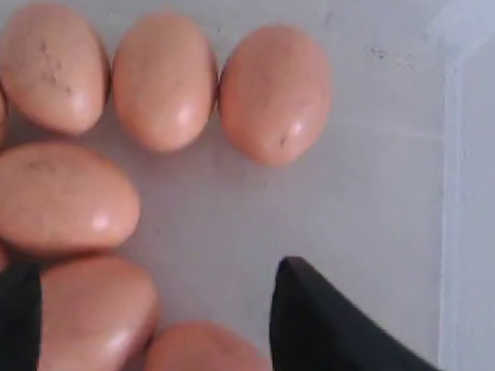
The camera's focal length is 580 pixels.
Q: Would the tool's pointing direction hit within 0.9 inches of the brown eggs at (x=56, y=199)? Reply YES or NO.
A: NO
